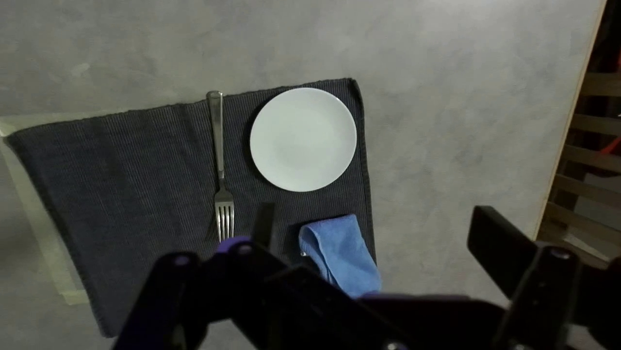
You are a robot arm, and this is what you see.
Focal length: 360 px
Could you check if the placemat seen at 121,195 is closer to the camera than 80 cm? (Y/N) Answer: Y.
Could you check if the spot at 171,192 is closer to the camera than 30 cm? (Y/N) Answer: N.
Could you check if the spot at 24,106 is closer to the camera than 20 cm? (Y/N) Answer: N.
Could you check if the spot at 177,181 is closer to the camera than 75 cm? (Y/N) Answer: Y.
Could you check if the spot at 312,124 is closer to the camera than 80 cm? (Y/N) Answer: Y.
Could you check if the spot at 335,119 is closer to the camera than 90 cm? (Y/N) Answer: Y.
